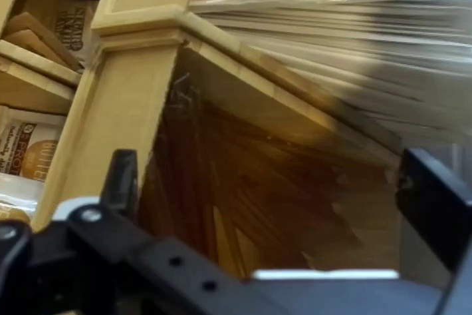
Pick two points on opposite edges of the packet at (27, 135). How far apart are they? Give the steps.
Actual size ≈ 4.3 cm
Opposite edges: (21, 174), (31, 112)
Size in the image = √((31 − 21)² + (174 − 112)²) = 63 px
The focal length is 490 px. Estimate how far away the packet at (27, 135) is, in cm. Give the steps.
Distance = focal length × actual size ÷ size in the image = 490 × 4.3 ÷ 63 = 33.4 cm
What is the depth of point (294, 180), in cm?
27.7
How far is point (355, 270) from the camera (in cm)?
27.6
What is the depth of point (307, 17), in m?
0.246
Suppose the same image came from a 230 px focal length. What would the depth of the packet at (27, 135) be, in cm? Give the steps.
Distance = focal length × actual size ÷ size in the image = 230 × 4.3 ÷ 63 = 15.7 cm
